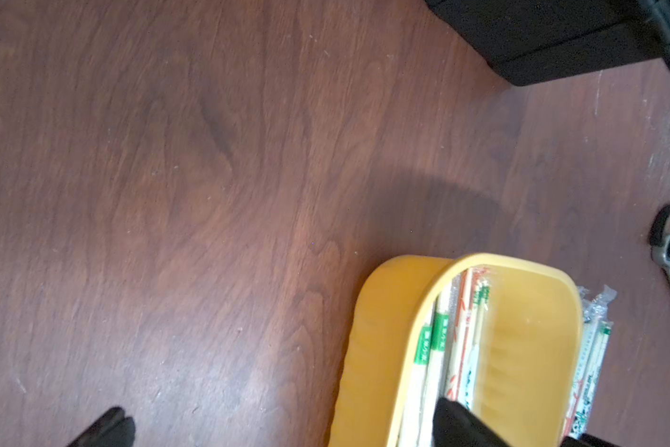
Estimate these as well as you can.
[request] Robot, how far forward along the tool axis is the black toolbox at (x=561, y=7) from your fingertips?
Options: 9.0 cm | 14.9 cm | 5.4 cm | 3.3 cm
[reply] 14.9 cm
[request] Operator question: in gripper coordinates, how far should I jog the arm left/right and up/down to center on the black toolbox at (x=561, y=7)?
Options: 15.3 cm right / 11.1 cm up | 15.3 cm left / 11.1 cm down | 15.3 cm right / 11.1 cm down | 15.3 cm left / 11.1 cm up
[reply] 15.3 cm right / 11.1 cm up
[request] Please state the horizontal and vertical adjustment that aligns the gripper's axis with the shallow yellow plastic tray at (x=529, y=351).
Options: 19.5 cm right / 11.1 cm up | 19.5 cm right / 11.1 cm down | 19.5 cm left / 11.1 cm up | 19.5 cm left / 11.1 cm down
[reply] 19.5 cm right / 11.1 cm down
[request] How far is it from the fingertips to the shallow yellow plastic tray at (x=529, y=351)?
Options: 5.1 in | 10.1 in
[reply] 10.1 in
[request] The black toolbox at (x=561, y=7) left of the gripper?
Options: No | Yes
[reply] No
